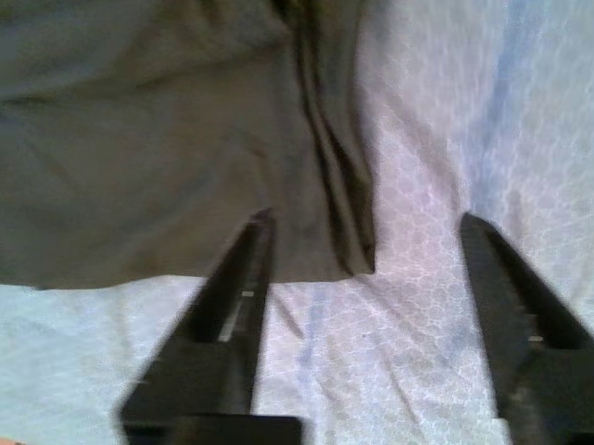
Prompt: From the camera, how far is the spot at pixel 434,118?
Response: 146 millimetres from the camera.

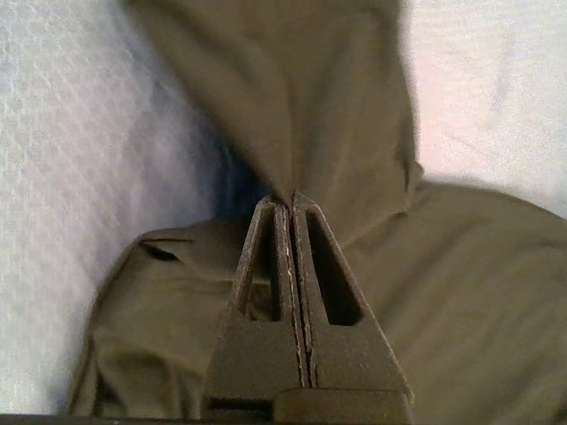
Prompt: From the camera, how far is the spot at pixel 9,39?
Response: 171 millimetres from the camera.

